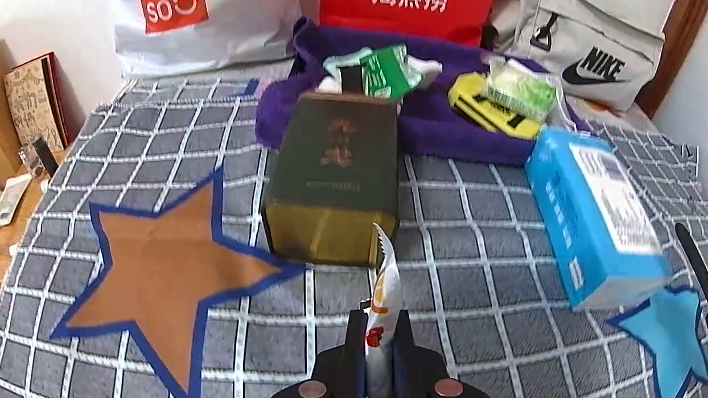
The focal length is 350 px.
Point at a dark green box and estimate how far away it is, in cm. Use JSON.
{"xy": [337, 184], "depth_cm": 19.9}
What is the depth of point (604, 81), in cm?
43.8
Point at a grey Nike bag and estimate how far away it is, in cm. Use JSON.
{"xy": [580, 47], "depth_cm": 40.2}
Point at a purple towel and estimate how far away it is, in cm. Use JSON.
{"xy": [438, 132], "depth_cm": 29.4}
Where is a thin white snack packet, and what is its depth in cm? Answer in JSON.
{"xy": [384, 292], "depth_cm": 10.7}
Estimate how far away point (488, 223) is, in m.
0.28
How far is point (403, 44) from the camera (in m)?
0.41
